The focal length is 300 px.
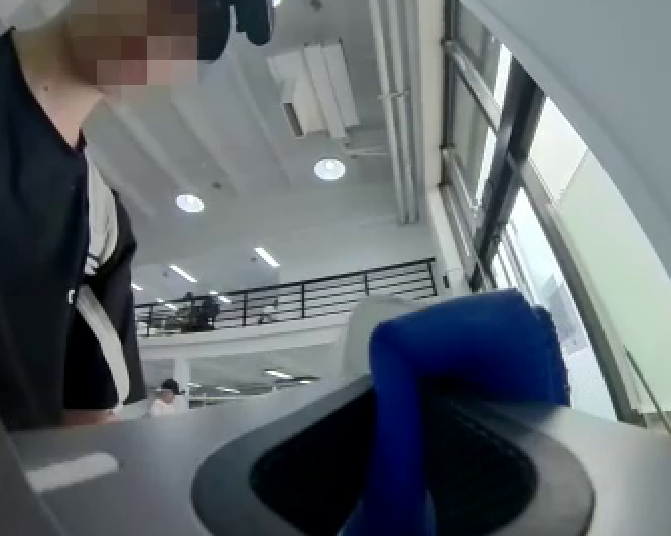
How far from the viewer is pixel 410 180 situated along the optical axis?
5126mm

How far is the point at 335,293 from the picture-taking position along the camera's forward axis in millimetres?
5888

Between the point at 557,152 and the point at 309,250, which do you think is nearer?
the point at 557,152

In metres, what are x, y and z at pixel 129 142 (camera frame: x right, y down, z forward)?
(-3.674, -2.047, 4.767)

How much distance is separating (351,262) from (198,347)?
3408 millimetres

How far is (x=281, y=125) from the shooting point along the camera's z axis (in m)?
4.688

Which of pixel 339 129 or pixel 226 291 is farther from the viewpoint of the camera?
pixel 226 291

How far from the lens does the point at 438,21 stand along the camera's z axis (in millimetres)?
2472

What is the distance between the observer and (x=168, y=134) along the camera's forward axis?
4.688 metres

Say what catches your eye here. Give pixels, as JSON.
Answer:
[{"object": "blue cloth", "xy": [416, 460]}]

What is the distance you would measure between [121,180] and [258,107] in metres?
3.326

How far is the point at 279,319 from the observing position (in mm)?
6078

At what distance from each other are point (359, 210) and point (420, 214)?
1268 millimetres

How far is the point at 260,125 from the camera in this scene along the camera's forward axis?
4.678 m

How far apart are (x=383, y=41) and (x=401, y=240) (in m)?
3.763

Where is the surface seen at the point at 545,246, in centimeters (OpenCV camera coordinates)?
(134.2, -11.0, 167.4)

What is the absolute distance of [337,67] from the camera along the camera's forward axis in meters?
3.648

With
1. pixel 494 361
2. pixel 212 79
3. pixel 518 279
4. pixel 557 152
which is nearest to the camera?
pixel 494 361
